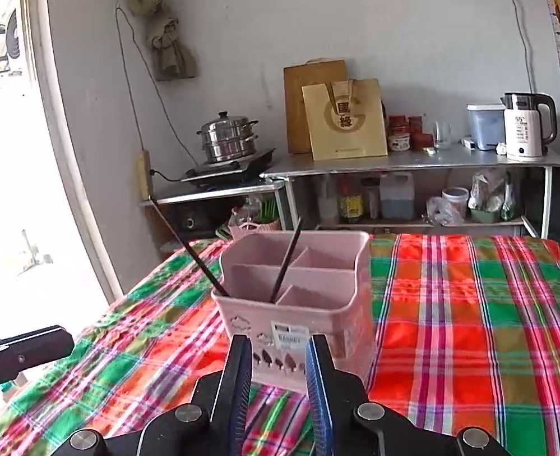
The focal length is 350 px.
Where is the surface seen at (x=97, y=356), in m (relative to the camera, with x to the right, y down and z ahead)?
(-0.273, 0.187, 0.437)

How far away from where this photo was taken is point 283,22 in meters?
1.50

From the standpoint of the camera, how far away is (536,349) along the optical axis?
11.40 inches

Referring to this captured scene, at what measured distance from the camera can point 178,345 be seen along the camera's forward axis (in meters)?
0.43

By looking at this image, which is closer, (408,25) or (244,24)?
(408,25)

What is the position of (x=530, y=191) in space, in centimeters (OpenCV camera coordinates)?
(111.4, -18.9, 123.9)

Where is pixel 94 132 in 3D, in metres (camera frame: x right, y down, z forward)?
(-0.805, -0.435, 1.316)

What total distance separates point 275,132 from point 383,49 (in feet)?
2.25

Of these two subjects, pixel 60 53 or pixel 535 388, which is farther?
pixel 60 53

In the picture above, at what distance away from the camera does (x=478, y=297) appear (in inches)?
16.09

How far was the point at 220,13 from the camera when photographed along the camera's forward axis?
1.57m

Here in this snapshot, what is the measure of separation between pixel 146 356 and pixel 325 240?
11.35 inches

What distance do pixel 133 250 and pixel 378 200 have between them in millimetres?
1173

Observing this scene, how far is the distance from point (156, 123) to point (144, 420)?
159.5cm

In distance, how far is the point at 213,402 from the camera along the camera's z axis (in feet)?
0.26

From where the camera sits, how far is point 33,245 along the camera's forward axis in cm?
323.3

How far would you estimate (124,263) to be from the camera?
1488 millimetres

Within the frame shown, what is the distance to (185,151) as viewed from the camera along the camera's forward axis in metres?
1.84

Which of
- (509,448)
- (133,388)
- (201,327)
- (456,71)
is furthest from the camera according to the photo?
(456,71)

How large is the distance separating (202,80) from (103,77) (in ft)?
1.87

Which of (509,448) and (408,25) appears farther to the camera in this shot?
(408,25)

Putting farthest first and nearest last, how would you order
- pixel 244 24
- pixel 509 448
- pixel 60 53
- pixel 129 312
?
pixel 244 24, pixel 60 53, pixel 129 312, pixel 509 448

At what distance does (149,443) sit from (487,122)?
1.47 meters
